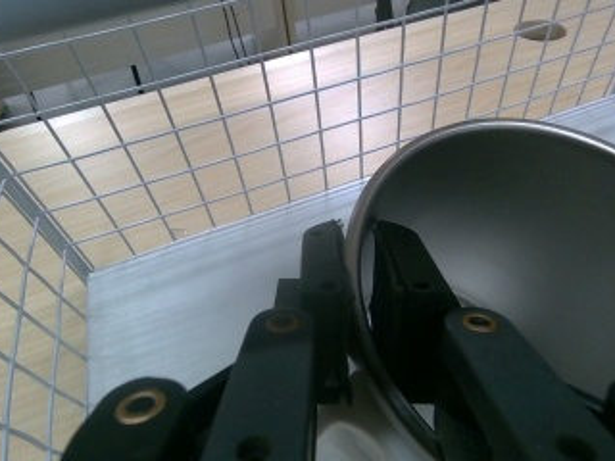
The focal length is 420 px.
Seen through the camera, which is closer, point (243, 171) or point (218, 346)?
point (218, 346)

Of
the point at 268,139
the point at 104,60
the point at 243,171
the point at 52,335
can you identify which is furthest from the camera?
the point at 104,60

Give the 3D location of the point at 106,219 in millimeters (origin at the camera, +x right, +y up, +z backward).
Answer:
(-141, 7, -295)

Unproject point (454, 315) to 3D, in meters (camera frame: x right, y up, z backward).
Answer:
(0.026, -0.015, -0.073)

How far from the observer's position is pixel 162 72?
1.56 m

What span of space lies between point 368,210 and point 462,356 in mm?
57

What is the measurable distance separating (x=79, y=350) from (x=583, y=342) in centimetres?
23.5

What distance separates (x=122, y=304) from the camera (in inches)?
8.97

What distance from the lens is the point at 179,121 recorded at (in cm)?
37.1

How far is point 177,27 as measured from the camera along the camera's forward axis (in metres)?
1.59

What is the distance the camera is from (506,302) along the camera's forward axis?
0.552 ft

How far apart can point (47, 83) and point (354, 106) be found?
5.273 feet

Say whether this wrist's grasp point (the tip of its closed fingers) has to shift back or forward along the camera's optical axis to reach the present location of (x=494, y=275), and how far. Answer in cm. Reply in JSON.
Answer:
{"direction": "forward", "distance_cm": 5.7}

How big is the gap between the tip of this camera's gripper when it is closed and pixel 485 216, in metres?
0.08

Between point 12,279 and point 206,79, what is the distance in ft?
0.82

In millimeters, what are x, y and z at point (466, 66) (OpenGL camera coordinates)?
(146, 152, -380)

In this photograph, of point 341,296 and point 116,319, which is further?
point 116,319

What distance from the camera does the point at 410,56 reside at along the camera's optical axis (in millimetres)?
404

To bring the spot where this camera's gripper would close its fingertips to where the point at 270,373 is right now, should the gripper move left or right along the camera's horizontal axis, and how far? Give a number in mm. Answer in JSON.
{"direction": "left", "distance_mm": 18}

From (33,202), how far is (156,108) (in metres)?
0.20

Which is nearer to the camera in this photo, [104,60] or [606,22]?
[606,22]

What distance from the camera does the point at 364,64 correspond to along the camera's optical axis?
1.324 feet

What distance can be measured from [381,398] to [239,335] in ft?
0.46

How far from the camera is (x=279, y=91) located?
15.21 inches

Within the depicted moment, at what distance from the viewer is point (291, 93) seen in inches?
15.06

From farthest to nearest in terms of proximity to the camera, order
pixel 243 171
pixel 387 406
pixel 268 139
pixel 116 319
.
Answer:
pixel 268 139 > pixel 243 171 > pixel 116 319 > pixel 387 406

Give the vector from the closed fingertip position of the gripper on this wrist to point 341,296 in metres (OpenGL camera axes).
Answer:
(-0.006, -0.005, 0.034)
